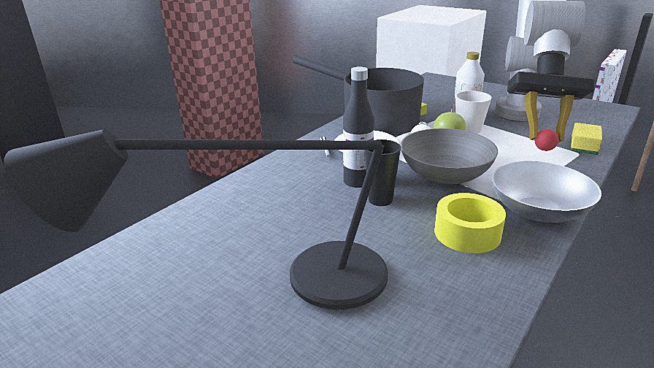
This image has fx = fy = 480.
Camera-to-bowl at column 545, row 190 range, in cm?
90.2
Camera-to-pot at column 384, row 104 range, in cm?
113.0
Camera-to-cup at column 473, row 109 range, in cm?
112.6
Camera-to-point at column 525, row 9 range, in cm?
117.6
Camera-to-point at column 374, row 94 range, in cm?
112.2
